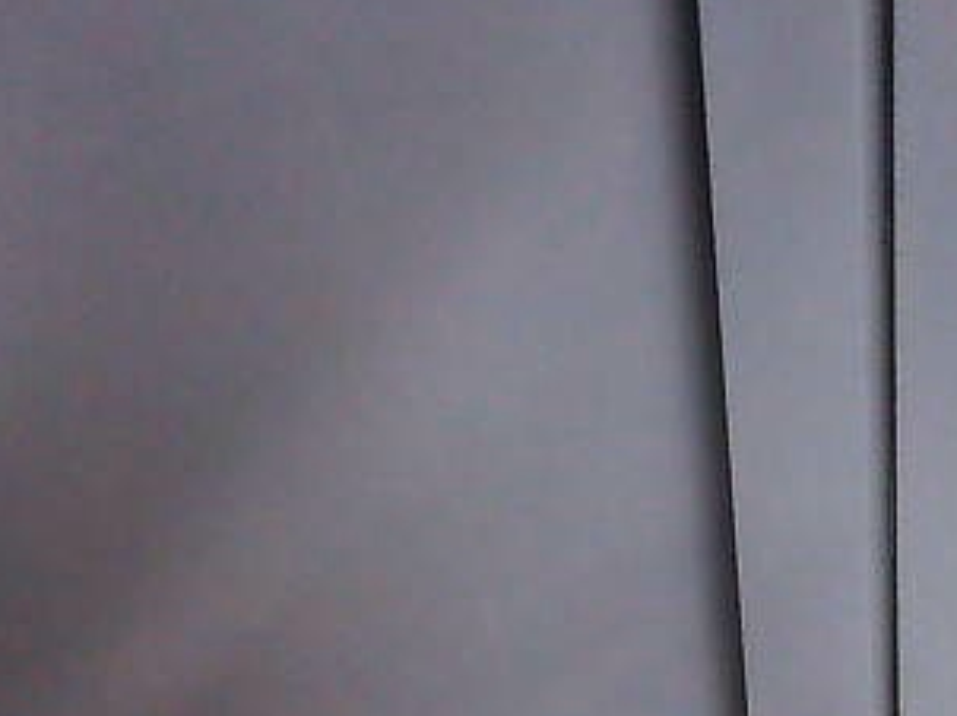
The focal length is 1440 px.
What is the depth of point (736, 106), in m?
0.228
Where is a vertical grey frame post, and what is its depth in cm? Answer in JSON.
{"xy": [863, 413], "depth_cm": 25.0}
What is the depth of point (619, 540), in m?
0.277
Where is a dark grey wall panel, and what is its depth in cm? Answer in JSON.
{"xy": [198, 388], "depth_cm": 26.6}
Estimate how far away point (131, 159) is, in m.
0.247
